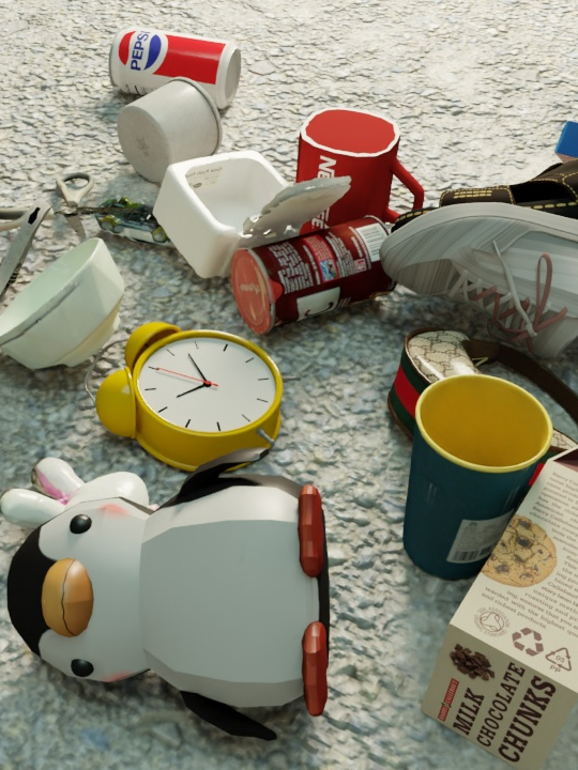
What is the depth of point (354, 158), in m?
0.84
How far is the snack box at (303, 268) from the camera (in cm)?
80.6
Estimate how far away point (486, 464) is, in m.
0.57
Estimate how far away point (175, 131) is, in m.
0.93
